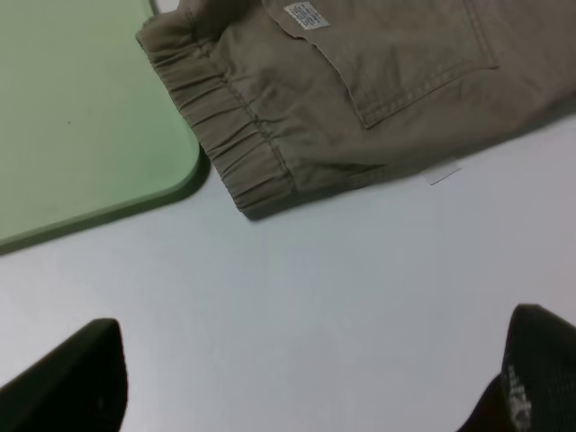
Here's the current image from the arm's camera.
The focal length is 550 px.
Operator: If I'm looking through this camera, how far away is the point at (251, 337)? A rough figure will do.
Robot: Approximately 13 in.
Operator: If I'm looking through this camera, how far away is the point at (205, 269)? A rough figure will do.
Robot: Approximately 14 in.
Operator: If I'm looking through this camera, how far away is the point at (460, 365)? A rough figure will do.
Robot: Approximately 13 in.
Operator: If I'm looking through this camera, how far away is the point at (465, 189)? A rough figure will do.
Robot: Approximately 15 in.
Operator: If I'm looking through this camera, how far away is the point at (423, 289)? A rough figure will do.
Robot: Approximately 14 in.
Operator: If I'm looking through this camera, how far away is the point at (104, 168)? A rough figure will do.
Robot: Approximately 15 in.
